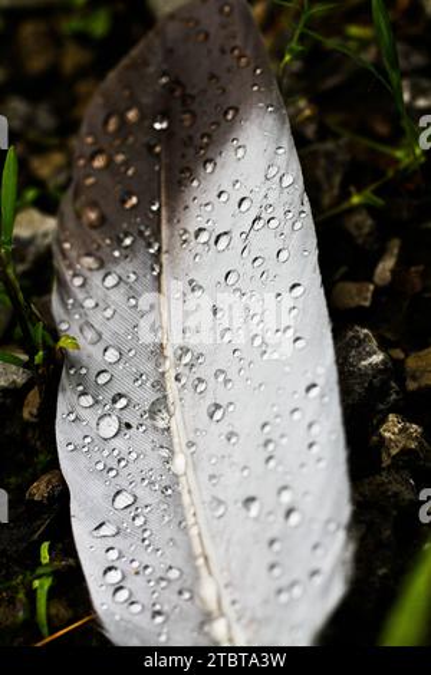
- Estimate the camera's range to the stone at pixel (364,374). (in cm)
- approx. 16.3 cm
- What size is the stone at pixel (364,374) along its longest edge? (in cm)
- approx. 1.3 cm
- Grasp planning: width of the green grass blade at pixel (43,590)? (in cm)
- approx. 0.2 cm
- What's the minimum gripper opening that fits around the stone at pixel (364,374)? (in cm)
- approx. 0.8 cm
